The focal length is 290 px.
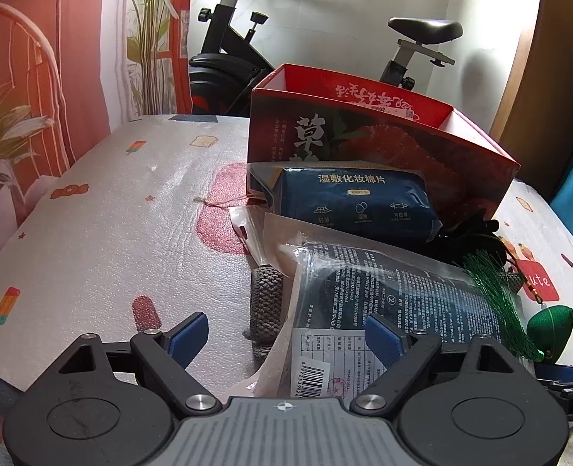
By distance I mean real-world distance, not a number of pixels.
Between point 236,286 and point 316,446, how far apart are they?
0.674 feet

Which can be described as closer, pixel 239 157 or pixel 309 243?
pixel 309 243

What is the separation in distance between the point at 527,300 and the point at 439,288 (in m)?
0.210

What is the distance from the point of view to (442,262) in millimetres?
224

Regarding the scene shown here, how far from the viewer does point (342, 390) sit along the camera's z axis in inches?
5.32

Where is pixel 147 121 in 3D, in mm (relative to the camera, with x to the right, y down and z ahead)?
(-280, -227, 504)

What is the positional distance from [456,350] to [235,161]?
0.375m

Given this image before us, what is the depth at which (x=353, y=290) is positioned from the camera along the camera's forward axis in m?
0.170

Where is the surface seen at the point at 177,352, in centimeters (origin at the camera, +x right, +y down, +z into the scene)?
(-4.1, 4.4, 9.6)

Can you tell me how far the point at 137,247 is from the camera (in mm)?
259

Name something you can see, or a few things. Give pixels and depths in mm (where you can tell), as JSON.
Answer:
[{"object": "blue cotton-pad pack", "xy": [352, 204], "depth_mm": 215}, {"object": "open red box", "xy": [368, 142], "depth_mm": 264}, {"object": "table", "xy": [109, 220], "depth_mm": 281}, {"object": "clear mask packet", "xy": [391, 297]}]

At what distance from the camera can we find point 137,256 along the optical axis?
250mm

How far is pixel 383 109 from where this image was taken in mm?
437

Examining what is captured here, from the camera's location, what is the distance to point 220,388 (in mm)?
175

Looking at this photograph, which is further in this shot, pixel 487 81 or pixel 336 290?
pixel 487 81

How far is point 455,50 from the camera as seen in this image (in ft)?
2.571

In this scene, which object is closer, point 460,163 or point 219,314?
point 219,314

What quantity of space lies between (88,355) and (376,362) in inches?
5.65
